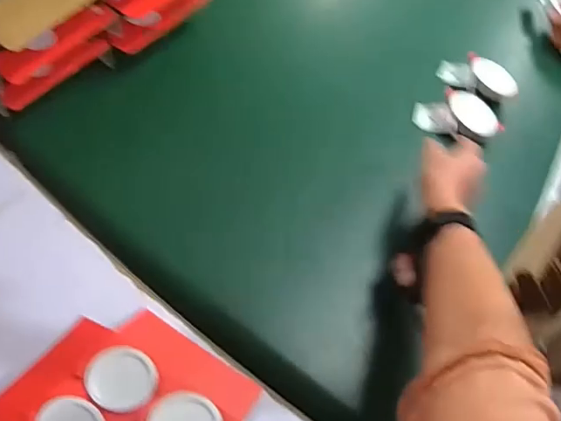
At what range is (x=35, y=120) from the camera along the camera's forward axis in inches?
27.43

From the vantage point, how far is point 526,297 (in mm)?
583

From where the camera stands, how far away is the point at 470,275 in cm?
45.5

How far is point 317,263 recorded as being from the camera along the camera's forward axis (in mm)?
691

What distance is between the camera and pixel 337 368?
596mm

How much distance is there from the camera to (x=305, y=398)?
570 millimetres

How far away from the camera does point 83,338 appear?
0.550 m
